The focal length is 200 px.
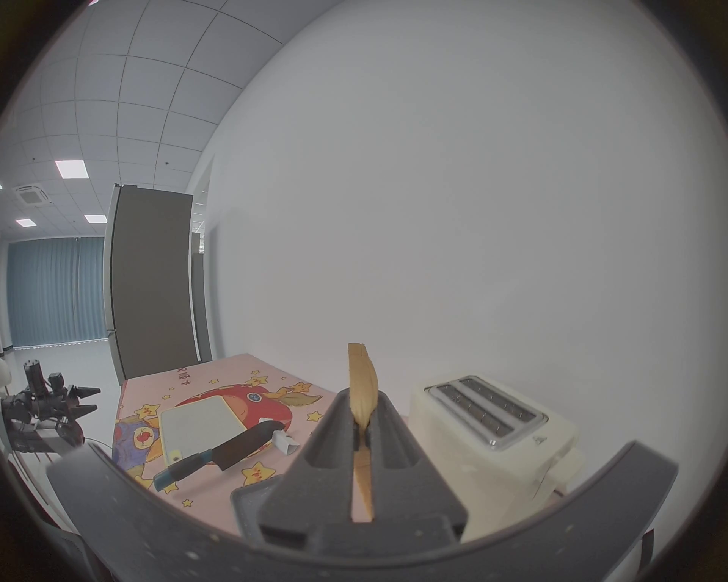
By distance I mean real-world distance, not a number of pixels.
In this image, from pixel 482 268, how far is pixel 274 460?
459 mm

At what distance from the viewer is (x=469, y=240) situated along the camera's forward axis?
27.8 cm

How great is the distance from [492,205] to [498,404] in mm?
263

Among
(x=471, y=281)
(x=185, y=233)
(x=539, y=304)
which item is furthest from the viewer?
(x=185, y=233)

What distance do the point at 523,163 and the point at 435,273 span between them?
0.226 metres

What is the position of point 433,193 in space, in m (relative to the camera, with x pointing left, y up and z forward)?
(-0.127, 0.176, 0.324)

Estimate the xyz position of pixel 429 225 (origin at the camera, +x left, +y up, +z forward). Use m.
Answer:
(-0.119, 0.117, 0.334)

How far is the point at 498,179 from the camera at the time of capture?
234 millimetres

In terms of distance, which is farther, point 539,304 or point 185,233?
point 185,233

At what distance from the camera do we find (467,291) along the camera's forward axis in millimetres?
280

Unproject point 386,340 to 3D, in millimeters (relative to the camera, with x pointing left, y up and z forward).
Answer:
(-48, -106, 402)

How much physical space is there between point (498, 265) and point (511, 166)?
15.5 centimetres

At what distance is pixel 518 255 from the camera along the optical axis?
0.221 meters

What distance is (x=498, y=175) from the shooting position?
9.20 inches

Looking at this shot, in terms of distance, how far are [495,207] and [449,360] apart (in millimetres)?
252

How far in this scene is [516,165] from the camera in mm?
211

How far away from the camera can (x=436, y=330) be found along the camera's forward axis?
32.1 centimetres

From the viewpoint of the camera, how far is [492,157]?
0.237 m

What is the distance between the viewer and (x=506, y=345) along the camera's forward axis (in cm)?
23.0

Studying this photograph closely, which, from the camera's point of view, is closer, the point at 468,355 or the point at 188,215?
the point at 468,355

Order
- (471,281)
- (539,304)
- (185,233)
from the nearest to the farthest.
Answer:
1. (539,304)
2. (471,281)
3. (185,233)

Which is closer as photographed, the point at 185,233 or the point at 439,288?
the point at 439,288

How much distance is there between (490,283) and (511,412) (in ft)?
0.598
